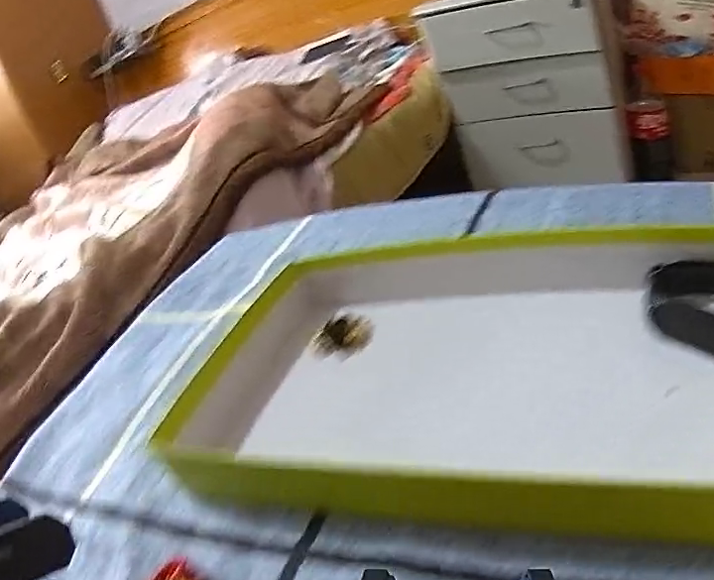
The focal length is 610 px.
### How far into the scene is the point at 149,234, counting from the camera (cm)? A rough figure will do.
about 87 cm

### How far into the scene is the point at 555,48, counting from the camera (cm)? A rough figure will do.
about 119 cm

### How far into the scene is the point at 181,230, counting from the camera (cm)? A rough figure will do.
about 82 cm

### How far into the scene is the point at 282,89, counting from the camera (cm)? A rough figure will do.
about 135 cm

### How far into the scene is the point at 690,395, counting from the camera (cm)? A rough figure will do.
about 21 cm

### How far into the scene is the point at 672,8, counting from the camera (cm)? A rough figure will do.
about 127 cm

